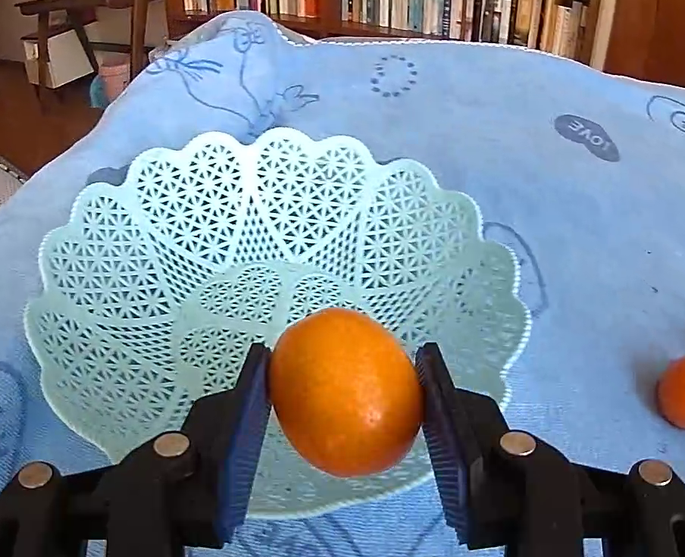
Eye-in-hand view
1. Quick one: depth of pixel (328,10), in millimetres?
1321 mm
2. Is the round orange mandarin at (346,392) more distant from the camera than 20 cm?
nope
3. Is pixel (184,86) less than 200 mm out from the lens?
nope
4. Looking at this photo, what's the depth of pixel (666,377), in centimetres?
19.5 cm
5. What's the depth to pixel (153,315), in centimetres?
22.2 cm
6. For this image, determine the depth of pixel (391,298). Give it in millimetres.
247 mm
